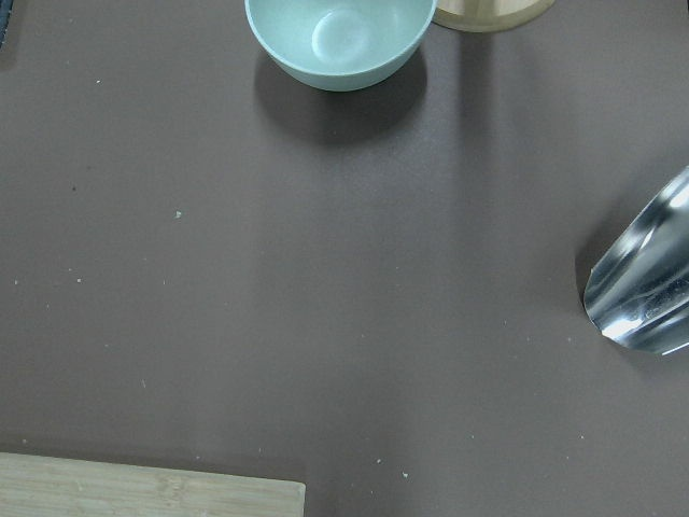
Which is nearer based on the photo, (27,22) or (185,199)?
(185,199)

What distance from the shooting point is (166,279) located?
0.372 metres

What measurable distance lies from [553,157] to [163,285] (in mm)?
305

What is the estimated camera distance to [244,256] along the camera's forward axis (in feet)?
1.216

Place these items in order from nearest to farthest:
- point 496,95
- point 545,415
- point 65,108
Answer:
point 545,415
point 496,95
point 65,108

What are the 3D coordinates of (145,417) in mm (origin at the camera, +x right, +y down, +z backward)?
(-141, 113, -351)

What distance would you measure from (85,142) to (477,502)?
1.299 feet

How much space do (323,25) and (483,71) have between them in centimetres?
13.2

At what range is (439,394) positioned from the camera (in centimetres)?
33.9

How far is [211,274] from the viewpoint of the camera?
1.213ft

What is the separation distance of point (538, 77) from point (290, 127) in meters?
0.196

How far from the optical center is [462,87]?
15.18 inches

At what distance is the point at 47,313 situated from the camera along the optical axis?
37.3 cm

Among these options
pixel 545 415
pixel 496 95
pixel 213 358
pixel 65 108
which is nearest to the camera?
pixel 545 415

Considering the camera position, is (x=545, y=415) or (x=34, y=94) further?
(x=34, y=94)

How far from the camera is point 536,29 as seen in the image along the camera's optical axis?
391 millimetres

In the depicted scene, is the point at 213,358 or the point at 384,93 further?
the point at 384,93

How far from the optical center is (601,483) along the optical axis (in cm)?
32.0

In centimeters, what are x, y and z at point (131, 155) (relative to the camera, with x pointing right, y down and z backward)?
(-17.0, -8.0, -39.5)

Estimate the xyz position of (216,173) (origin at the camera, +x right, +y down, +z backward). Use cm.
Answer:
(-10.0, -6.4, -38.7)

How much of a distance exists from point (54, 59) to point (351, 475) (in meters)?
0.410

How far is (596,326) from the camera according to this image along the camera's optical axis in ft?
1.116

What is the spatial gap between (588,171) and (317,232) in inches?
8.01
